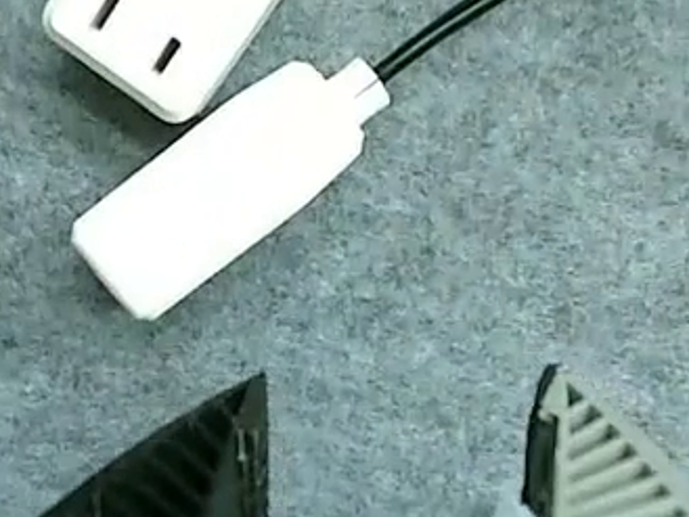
Input: Which one is deeper in the image, the surface at (585, 442) or the surface at (135, 197)?
Output: surface at (135, 197)
Input: Can you tell how far the surface at (26, 160) is from the camera? Give it in centimetres. Digits only.
Output: 17.9
Input: How far away from the viewer does the surface at (246, 354) sit? Give it in centimetres. Digits only.
Output: 19.0
Input: Looking at this photo, what's the depth of the surface at (30, 65)? Give it in centimetres. Digits only.
Output: 17.4
Input: Tell me how far into the scene the surface at (214, 373) sits, measured from the camera. Give it in centimetres. Digits only.
Output: 19.1
Input: Estimate the distance between the camera and the surface at (275, 474). Give it in centimetres. Digits only.
Output: 19.8
Input: Length of the straight line joining the surface at (246, 354) and the surface at (585, 442)? Give it in centimetres. Digits only.
Output: 9.2
